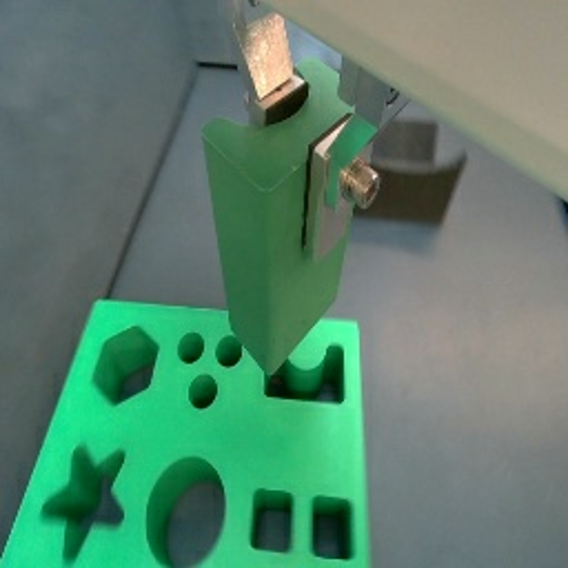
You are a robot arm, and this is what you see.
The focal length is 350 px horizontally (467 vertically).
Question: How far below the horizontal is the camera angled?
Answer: 53 deg

